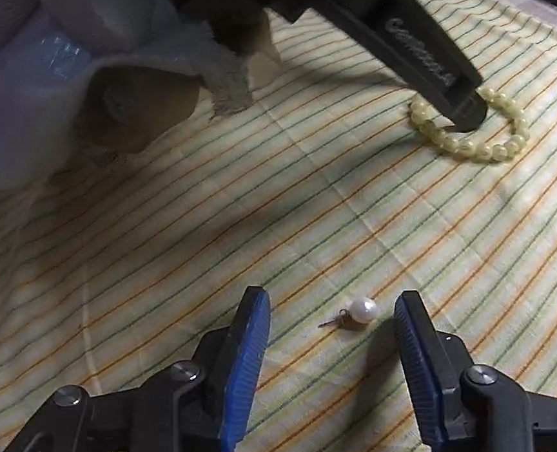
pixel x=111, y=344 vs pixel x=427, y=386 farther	Pixel x=111, y=344
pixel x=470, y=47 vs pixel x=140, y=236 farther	Pixel x=470, y=47
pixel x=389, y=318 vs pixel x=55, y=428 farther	Pixel x=389, y=318
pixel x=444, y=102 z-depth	4 inches
